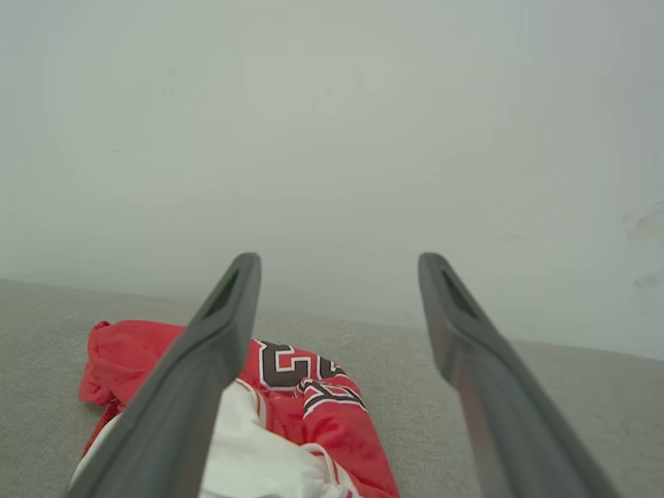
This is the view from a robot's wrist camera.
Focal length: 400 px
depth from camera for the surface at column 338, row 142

about 58.6 centimeters

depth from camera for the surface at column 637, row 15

about 47.3 centimeters

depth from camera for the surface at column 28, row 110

about 65.8 centimeters

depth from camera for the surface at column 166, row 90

about 60.6 centimeters

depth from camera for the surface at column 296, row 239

about 64.8 centimeters

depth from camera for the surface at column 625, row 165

about 52.9 centimeters

